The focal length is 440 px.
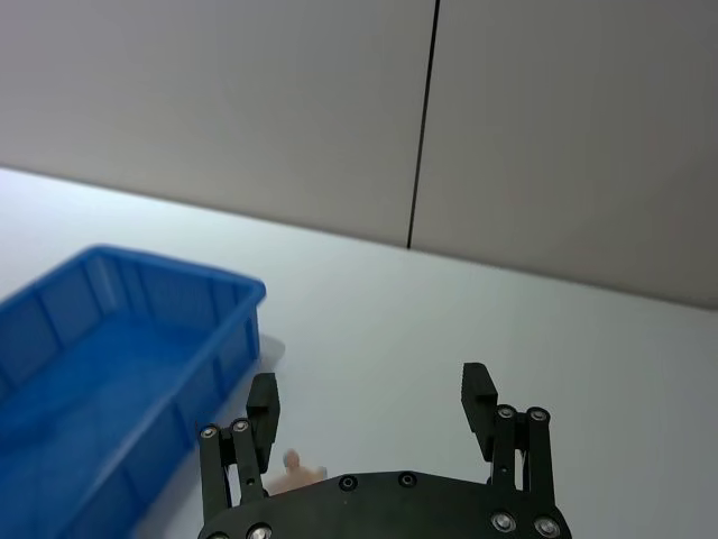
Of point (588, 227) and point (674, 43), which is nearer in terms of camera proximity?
point (674, 43)

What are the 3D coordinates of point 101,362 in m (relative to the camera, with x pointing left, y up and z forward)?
(0.219, -0.079, 0.376)

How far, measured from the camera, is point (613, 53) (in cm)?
39.3

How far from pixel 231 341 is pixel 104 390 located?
0.377ft

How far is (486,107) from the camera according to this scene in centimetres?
45.3

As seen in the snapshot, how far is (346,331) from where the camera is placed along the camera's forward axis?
428 millimetres

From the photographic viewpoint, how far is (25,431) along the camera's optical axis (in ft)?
1.040

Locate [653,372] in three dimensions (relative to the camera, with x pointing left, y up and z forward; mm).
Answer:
(-269, -93, 398)

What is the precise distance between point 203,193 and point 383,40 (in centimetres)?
32.8

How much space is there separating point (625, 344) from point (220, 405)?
1.247 feet

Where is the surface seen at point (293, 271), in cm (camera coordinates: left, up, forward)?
(7.4, -0.1, 51.0)

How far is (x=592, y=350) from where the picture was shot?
1.376ft

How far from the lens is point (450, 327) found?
44.1 cm

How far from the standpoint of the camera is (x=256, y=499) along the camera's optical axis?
0.119m

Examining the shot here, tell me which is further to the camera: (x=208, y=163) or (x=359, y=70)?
(x=208, y=163)

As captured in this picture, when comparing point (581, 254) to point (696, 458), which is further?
point (581, 254)

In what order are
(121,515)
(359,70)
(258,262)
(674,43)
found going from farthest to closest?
(258,262)
(359,70)
(674,43)
(121,515)

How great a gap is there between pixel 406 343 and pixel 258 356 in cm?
13.7

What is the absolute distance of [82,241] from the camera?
0.539m

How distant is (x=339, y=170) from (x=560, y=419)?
36.2 centimetres

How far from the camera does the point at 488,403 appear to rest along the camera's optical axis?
0.155 metres

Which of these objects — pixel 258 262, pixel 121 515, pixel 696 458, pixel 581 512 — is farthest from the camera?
pixel 258 262

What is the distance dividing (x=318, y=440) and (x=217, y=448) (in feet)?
0.654
